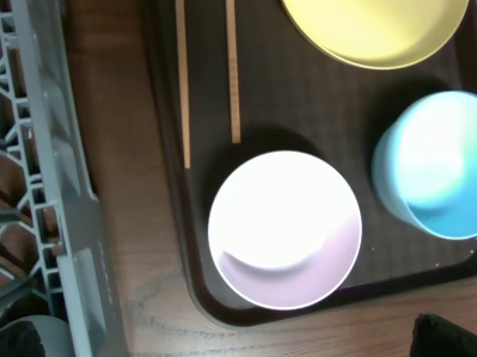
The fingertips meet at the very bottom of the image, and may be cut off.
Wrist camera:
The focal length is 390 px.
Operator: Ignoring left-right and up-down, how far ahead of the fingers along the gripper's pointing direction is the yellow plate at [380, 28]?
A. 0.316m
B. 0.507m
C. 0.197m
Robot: A.
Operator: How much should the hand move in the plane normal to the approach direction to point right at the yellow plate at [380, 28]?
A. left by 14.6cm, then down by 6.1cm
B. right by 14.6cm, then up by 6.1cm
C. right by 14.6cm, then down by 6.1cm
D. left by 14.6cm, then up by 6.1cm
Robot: B.
